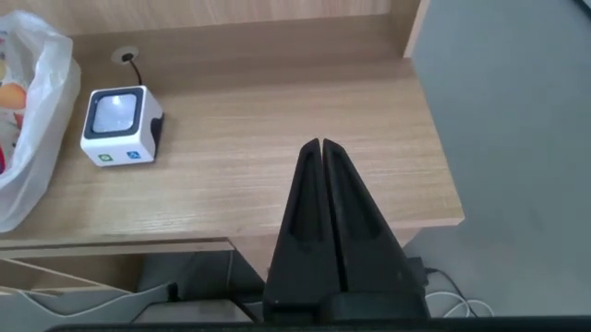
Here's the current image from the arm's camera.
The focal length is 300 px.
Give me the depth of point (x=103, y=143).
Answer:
Approximately 39.0cm
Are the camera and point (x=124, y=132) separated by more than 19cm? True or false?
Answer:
True
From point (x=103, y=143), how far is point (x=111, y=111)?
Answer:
Approximately 5.4cm
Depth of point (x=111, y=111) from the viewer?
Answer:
Approximately 41.6cm
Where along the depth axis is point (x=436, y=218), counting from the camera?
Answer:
Approximately 36.9cm
